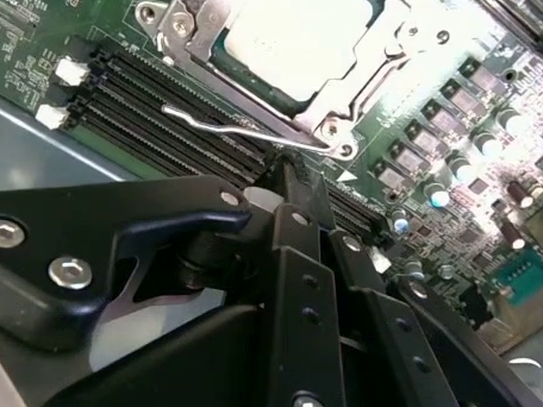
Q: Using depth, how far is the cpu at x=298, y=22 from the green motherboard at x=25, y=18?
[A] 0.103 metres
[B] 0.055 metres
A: A
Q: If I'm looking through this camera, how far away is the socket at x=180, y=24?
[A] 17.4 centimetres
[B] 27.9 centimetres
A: A
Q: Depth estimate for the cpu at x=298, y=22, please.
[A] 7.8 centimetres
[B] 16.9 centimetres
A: B
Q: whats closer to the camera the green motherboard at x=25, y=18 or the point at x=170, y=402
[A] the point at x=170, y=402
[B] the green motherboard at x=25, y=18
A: A
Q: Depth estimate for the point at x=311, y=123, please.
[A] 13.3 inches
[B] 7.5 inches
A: B
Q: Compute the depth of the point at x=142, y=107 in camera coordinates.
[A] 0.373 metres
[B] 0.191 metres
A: B
